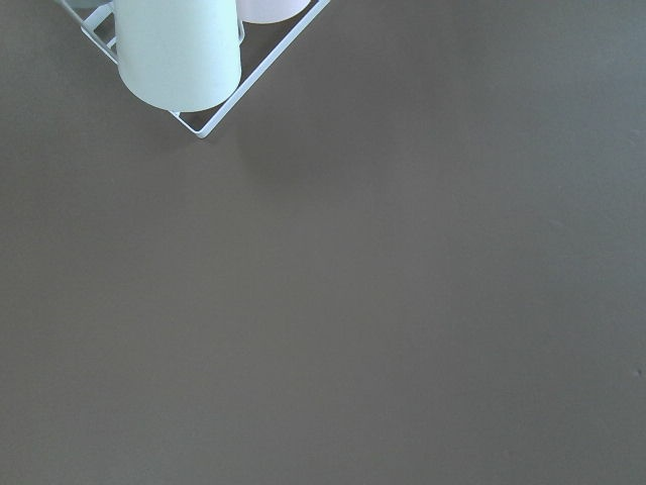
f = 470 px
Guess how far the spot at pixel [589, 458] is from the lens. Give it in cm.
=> 36.8 cm
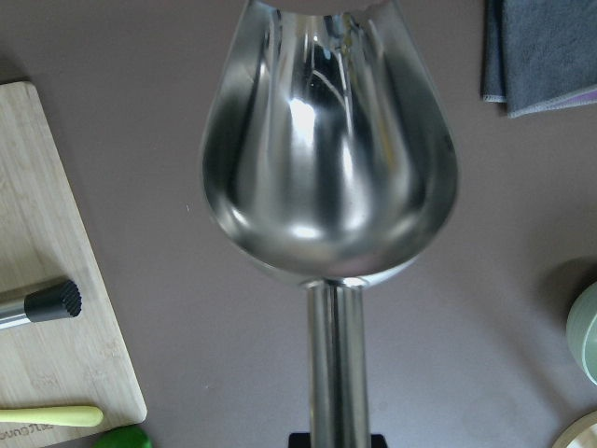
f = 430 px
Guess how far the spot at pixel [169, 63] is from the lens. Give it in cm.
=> 36.1 cm
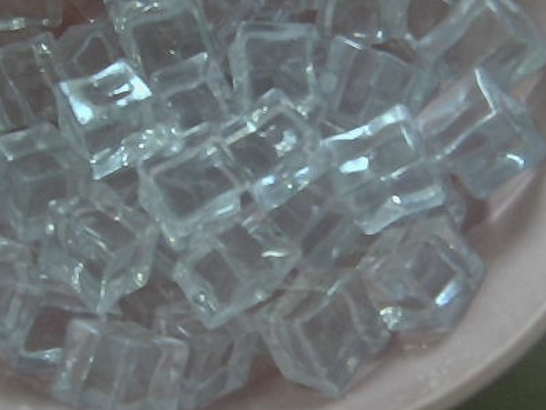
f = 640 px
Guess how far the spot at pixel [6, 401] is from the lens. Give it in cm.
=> 11.9 cm
